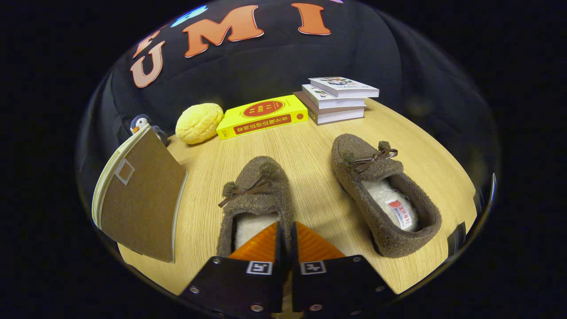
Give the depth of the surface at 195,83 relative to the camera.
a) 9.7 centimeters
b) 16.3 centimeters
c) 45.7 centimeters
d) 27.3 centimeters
c
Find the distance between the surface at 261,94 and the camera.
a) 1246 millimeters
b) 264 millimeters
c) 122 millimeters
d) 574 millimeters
d
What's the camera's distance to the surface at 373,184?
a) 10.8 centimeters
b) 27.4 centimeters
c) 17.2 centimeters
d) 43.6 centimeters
c
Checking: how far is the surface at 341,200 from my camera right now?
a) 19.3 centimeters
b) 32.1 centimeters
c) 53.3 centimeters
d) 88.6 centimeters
a
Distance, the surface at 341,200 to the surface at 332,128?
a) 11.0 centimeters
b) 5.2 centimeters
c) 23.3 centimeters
c
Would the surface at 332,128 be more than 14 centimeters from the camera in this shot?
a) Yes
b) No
a
